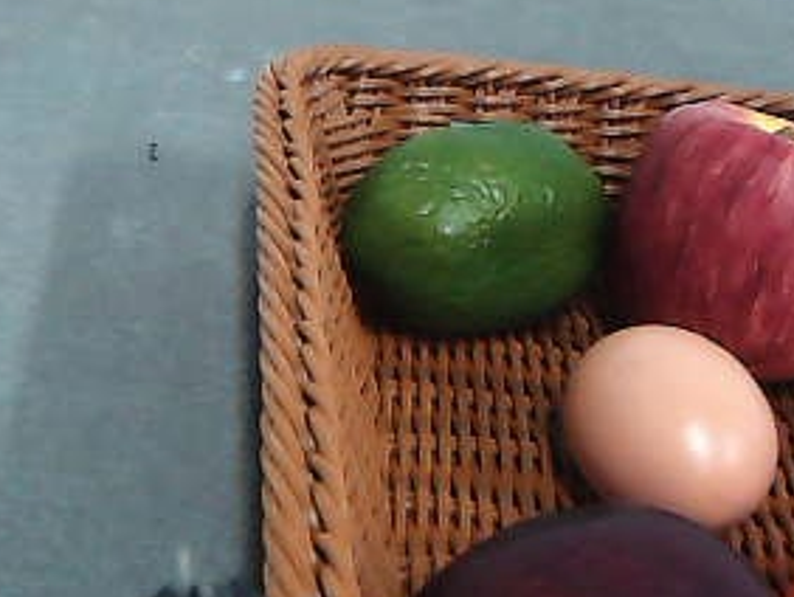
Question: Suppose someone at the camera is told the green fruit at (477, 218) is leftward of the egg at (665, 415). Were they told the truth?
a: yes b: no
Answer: a

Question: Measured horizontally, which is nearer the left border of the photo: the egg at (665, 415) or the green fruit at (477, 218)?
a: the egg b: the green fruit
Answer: b

